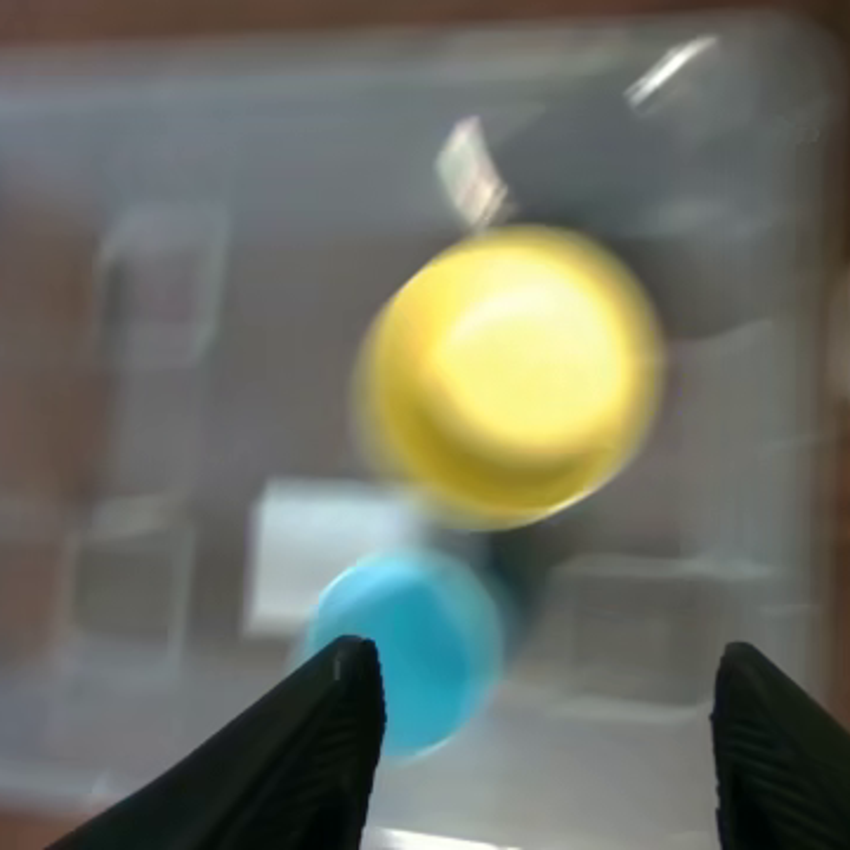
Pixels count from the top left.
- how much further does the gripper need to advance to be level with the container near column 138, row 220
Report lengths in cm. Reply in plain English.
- Depth-wise, along the approach, the container near column 138, row 220 lies in front of the fingers by 36.7 centimeters.
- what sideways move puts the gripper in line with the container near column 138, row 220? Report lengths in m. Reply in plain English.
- The side-to-side move that centers the gripper on the container near column 138, row 220 is 0.230 meters left.
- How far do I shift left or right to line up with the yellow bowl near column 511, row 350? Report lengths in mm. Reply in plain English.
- Lining my fingers up with the yellow bowl near column 511, row 350 takes a sideways move of 15 millimeters left.
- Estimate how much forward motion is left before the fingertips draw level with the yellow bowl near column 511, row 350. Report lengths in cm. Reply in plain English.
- Moving straight along its axis, the tool tip reaches the level of the yellow bowl near column 511, row 350 after 26.9 centimeters.
